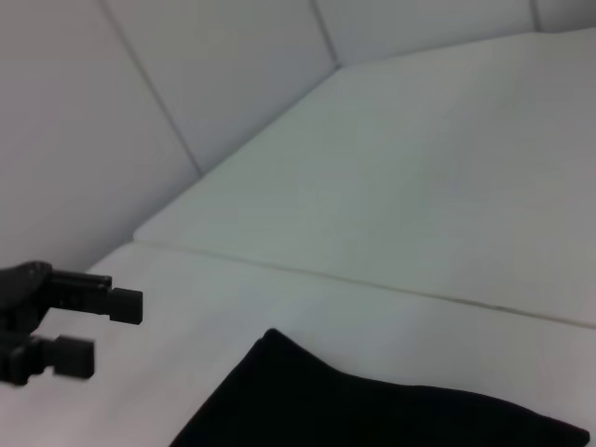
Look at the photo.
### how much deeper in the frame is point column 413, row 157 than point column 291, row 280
11.9 cm

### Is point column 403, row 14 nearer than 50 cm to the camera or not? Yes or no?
no

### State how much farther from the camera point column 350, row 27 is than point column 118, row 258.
25.4 cm

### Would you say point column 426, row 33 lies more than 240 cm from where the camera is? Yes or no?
no

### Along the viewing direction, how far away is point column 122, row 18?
84.9 cm

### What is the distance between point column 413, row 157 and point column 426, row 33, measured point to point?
37.8 cm

